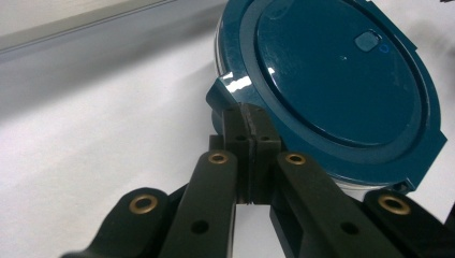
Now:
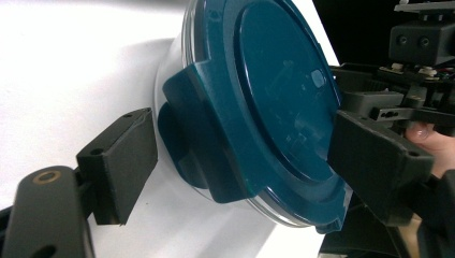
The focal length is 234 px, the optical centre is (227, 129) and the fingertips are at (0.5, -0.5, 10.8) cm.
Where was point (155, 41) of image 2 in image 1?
[208, 65]
